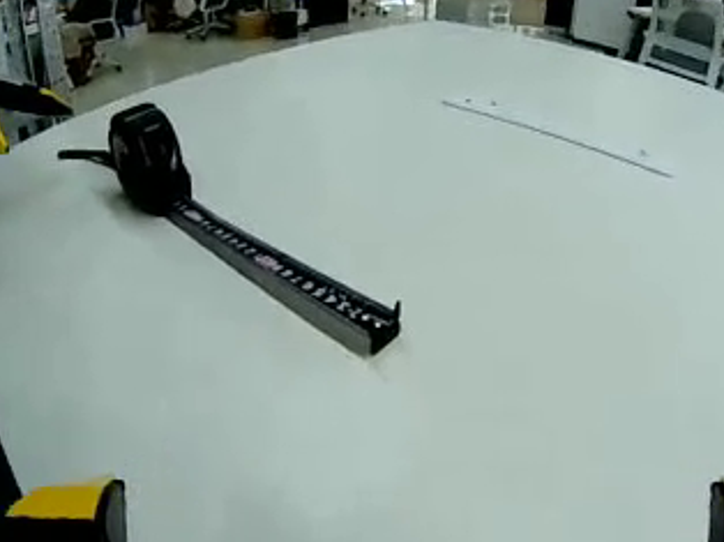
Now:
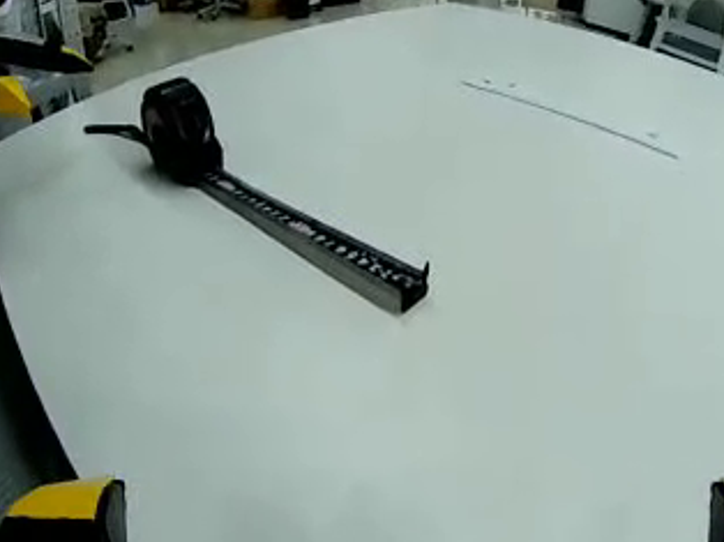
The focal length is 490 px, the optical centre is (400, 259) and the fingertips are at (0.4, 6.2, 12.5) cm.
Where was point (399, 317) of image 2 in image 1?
[369, 359]
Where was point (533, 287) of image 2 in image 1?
[516, 319]
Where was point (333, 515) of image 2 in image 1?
out of view
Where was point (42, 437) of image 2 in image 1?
[2, 479]
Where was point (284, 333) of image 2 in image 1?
[247, 376]
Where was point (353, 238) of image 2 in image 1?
[321, 274]
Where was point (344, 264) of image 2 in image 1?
[312, 301]
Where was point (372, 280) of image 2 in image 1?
[341, 320]
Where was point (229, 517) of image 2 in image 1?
out of view
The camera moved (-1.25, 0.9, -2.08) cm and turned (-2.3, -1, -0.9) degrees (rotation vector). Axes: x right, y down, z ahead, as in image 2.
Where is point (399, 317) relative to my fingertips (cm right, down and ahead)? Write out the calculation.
Same point in image 1: (369, 359)
Lens distortion: small
Corrected for the turn = (369, 359) rotated by (2.3, 1, 0.9) degrees = (376, 338)
Shift in x = 376 - 399 = -23 px
Pixels from centre = 376 - 400 = -24 px
Depth = (focal length * move right - pixels from centre * move ahead) / shift = (490 * (-1.25) - (-24) * (-2.08)) / (-23) = (-612.5 - 49.92) / (-23) = -662.42 / (-23) = 28.8 cm
Right of the camera = (x - centre x) * depth / focal length = (399 - 400) * 28.8 / 490 = -0.1 cm
Down from the camera = (y - centre y) * depth / focal length = (317 - 259) * 28.8 / 490 = 3.4 cm
From the fingertips = (right, down, depth) - fingertips = (-0.1, 3.4, 28.8) - (0.4, 6.2, 12.5) = (-0.5, -2.8, 16.3) cm
Between the fingers? no
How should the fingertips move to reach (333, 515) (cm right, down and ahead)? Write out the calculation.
Same point in image 1: out of view, so can't triangulate
Depth by eye ≈ 19.5 cm
Right of the camera ≈ -3.0 cm
Down from the camera ≈ 11.4 cm
From the fingertips = (right, down, depth) - fingertips = (-3.0, 11.4, 19.5) - (0.4, 6.2, 12.5) = (-3.4, 5.2, 7.0) cm
Between the fingers? no
